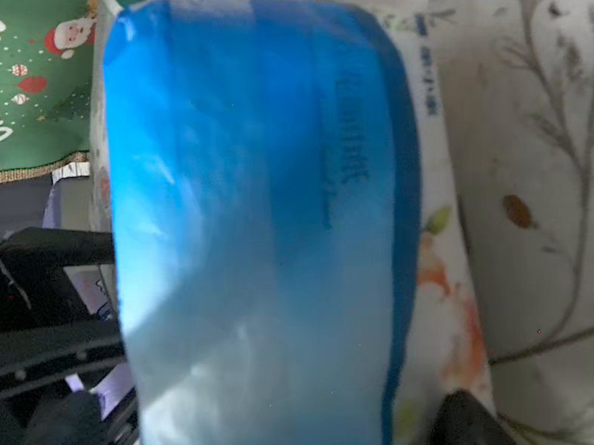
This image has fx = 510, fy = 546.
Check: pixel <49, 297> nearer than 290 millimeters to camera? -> yes
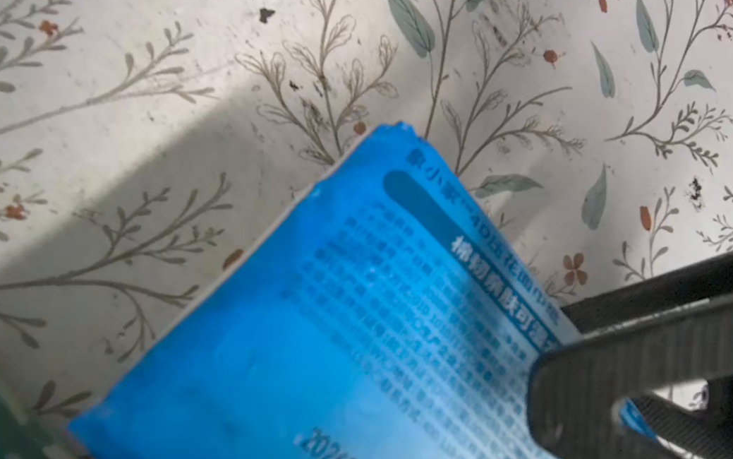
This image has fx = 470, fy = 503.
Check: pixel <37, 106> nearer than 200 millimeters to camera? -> yes
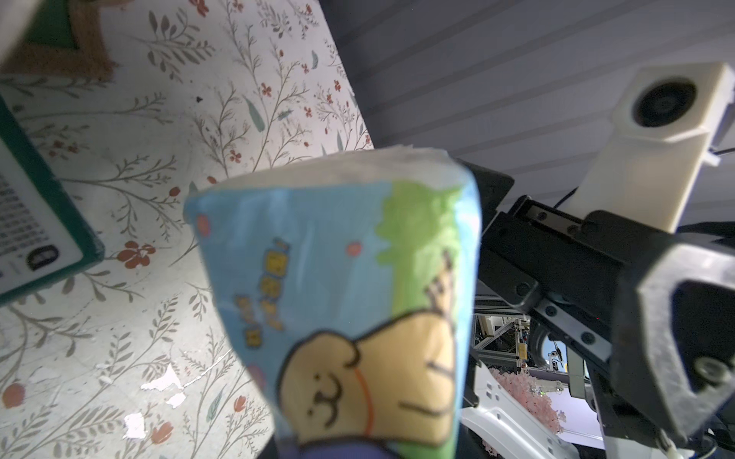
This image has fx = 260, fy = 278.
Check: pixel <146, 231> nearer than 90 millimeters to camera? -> no
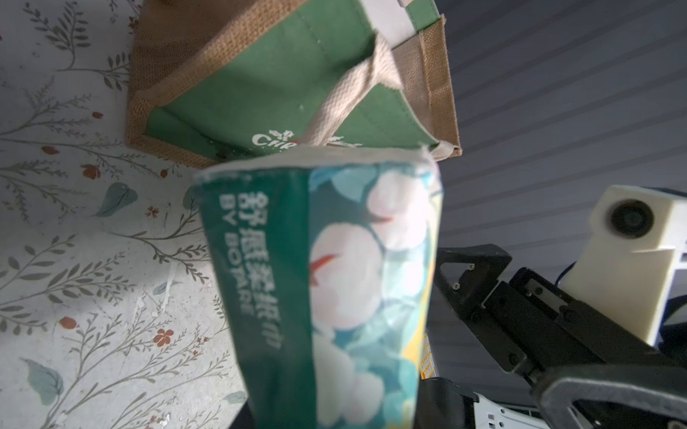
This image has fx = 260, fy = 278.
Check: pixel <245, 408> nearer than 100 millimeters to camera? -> yes
